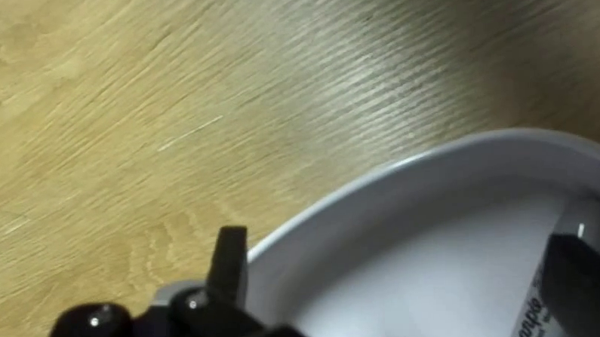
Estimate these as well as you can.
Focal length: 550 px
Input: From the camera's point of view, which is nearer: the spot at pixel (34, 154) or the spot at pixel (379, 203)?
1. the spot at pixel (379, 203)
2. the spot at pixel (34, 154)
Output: 1
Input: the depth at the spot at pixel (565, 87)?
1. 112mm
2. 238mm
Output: 2
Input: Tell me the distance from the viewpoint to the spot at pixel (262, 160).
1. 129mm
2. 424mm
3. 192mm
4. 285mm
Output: 4
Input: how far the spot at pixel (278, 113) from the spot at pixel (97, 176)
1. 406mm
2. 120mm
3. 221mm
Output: 2
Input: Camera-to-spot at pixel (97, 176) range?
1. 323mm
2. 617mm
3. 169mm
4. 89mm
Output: 1
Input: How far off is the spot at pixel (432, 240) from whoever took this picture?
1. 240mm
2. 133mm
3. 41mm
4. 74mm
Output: 1
